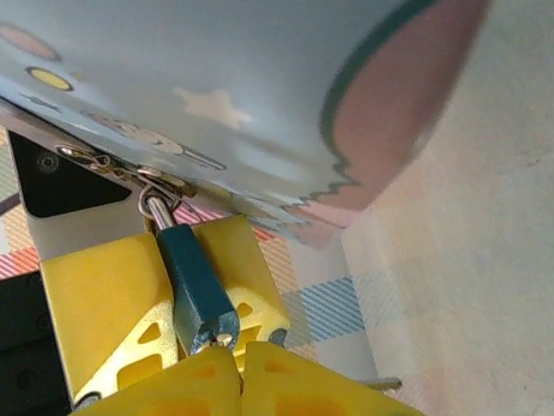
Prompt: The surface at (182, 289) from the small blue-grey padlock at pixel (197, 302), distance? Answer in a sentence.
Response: The straight-line distance between the surface at (182, 289) and the small blue-grey padlock at pixel (197, 302) is 0.4 cm.

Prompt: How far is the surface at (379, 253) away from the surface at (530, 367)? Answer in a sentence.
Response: From the surface at (379, 253) to the surface at (530, 367) it is 23.8 cm.

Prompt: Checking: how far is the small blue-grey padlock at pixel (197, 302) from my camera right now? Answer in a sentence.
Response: Looking through the camera, the small blue-grey padlock at pixel (197, 302) is about 9.3 cm away.

